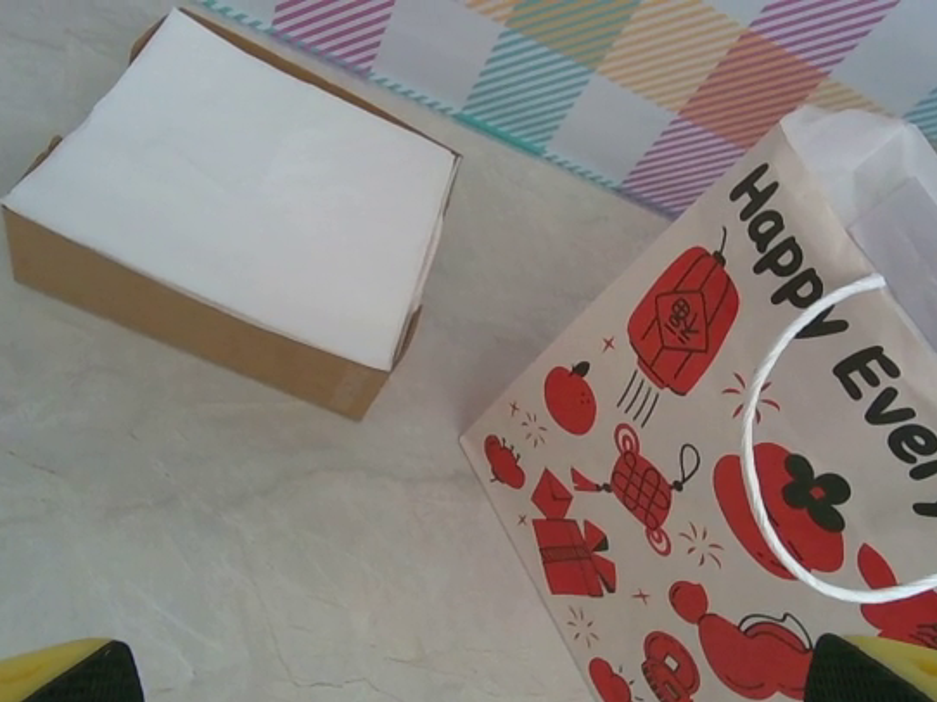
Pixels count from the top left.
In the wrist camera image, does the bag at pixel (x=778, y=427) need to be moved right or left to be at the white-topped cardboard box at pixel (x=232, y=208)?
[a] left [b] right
a
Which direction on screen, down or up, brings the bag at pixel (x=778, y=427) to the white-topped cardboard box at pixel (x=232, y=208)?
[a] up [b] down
a
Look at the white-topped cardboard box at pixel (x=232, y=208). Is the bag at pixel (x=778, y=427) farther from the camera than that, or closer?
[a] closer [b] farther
a
